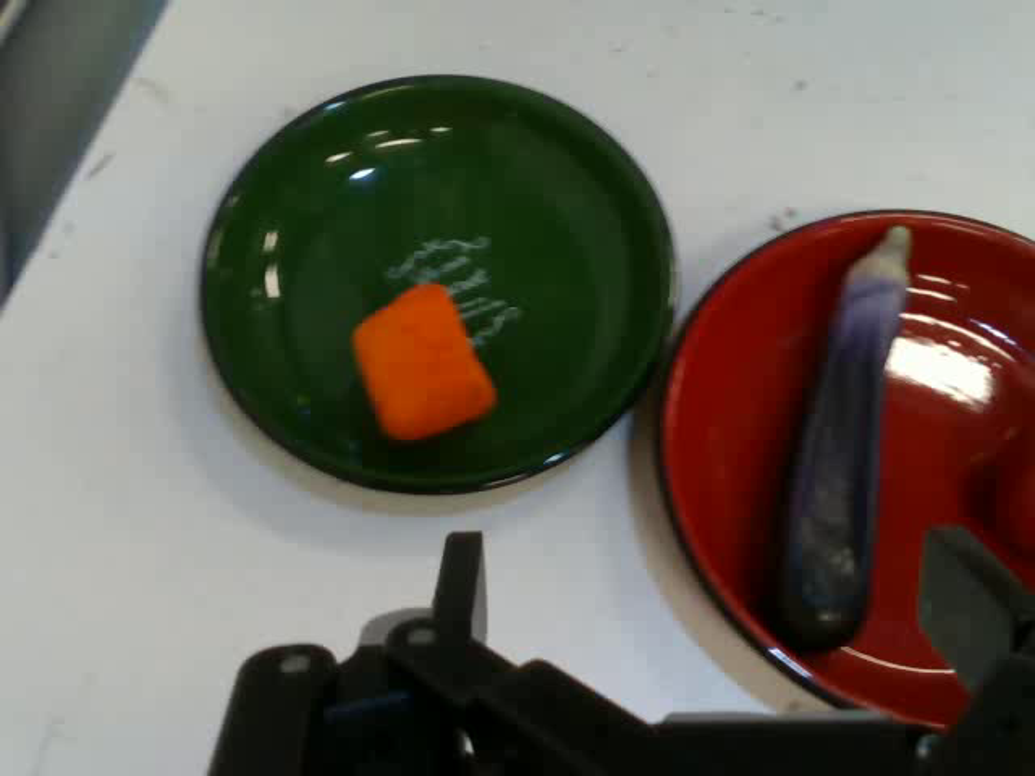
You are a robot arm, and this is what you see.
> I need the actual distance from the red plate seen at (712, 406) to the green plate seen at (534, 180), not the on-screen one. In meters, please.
0.154 meters
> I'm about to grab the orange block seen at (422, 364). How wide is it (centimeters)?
5.0 centimeters
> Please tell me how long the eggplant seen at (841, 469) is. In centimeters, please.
18.6 centimeters
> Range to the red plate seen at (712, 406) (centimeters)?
46.1 centimeters
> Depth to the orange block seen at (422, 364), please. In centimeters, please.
41.9 centimeters
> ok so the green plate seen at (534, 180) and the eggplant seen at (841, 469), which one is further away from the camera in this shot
the green plate
